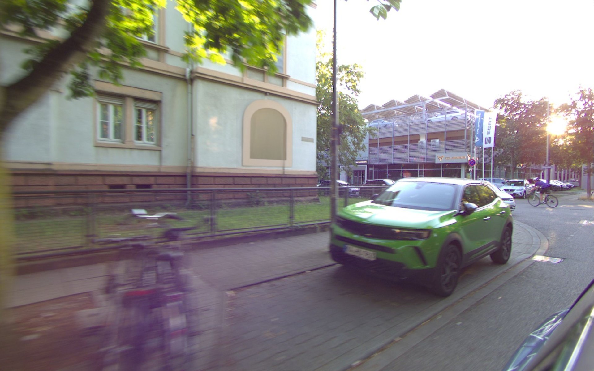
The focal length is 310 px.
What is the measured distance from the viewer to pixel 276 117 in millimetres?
13764

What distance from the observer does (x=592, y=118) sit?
2371 cm

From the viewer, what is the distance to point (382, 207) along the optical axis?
4.65 m

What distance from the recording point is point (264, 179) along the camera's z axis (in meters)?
13.0

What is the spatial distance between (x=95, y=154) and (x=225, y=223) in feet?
18.3

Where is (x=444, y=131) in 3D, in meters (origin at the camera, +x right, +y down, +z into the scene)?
(19.32, -6.18, 39.19)

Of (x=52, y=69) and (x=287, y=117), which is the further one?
(x=287, y=117)

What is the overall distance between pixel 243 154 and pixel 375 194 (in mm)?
7849

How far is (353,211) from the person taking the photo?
4.64 metres

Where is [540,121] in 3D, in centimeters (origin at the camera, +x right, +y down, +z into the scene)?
(2163, -507, 2682)

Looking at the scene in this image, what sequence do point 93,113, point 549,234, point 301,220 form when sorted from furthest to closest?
point 93,113 > point 549,234 > point 301,220

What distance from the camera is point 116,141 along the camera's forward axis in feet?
33.6

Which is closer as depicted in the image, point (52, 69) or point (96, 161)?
point (52, 69)

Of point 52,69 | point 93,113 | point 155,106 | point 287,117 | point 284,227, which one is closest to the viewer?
point 52,69

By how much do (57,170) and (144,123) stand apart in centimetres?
300

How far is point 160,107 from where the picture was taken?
434 inches

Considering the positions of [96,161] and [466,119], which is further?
[466,119]

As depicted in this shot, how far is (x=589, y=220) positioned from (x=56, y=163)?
17197mm

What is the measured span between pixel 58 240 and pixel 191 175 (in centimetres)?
623

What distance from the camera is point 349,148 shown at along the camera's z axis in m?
24.3

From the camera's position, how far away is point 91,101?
31.4 ft

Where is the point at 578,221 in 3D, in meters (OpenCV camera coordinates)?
(9.80, 1.29, 10.52)

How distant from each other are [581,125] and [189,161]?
30.5m
